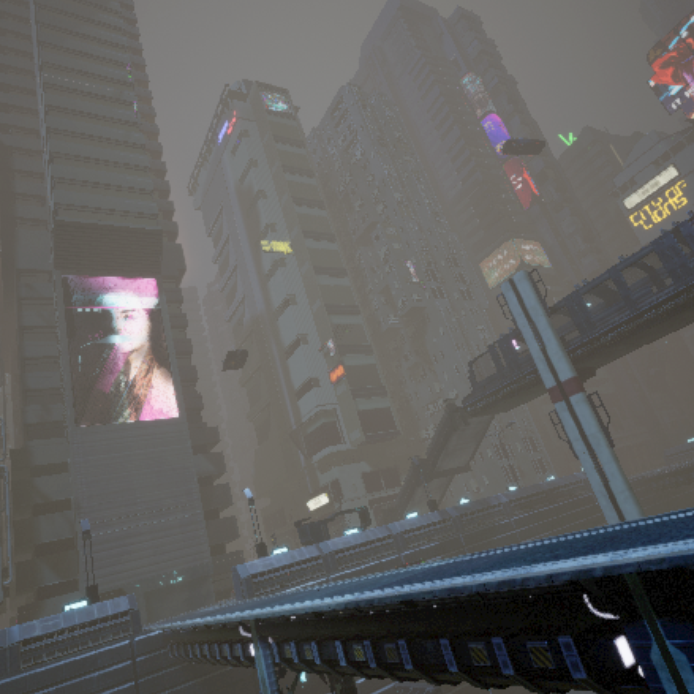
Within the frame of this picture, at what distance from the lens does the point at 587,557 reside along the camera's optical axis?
24.6ft

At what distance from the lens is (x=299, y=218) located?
235 ft

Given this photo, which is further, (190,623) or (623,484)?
(623,484)

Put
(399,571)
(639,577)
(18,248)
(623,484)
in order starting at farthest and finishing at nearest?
(18,248) > (623,484) > (399,571) > (639,577)

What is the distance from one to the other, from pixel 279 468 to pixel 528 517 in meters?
37.1

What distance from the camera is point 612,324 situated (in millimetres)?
31322

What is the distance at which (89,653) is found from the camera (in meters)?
24.0

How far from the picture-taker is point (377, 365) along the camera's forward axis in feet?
217

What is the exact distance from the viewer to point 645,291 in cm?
3004

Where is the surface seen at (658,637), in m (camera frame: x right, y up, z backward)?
(3.90, -3.66, -6.46)

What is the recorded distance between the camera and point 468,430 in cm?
4430

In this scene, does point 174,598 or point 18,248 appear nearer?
point 174,598

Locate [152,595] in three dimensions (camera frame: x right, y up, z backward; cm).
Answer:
(-1440, -1836, -3631)

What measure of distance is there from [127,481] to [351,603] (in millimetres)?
33453

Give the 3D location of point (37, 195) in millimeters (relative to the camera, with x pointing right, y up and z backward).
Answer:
(-31080, 15127, -49554)

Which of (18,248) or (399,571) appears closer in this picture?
(399,571)

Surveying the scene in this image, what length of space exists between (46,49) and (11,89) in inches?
277

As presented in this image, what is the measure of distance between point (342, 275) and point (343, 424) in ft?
68.9

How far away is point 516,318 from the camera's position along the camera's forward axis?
3570 centimetres

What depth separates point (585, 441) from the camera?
31634 millimetres

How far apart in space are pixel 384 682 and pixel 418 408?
48.2 metres

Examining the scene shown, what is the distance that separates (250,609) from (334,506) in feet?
138

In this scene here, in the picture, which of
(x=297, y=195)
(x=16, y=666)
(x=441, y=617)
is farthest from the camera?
(x=297, y=195)
